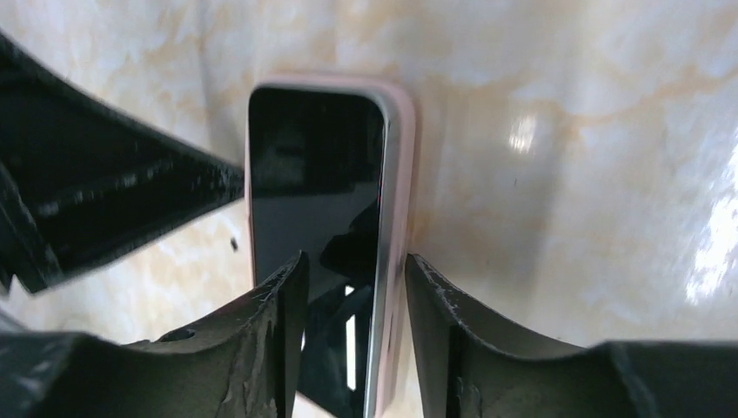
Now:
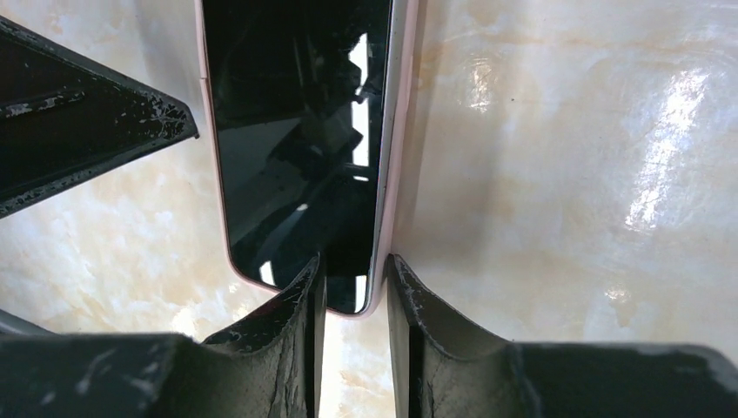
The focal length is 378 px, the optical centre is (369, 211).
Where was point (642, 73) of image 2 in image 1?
[593, 258]
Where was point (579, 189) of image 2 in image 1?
hidden
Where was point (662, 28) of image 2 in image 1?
[605, 226]
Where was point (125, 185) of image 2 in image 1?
[178, 275]
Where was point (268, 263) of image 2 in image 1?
hidden
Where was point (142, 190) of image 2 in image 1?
[190, 282]
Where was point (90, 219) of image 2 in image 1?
[147, 297]
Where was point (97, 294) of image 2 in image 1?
hidden
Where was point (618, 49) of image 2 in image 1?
[571, 236]
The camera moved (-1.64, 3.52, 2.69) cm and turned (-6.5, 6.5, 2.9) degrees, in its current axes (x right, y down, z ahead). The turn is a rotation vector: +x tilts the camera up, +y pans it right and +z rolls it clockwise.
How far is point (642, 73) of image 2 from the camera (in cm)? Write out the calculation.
In image 1: (593, 258)
Lens distortion: small
With the camera's turn undone = (593, 258) rotated by (6.5, -6.5, -2.9) degrees = (538, 204)
Shift in y = 204 − 73 = 131 px
Pixels from centre = 204 − 211 = -7 px
Depth = (focal length × move down − pixels from centre × move ahead) / shift = (378 × 3.52 − (-7) × 2.69) / 131 = (1330.56 − (-18.83)) / 131 = 1349.39 / 131 = 10.3 cm
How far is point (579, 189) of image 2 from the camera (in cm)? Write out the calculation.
In image 1: hidden, so can't triangulate
Depth ≈ 11.7 cm
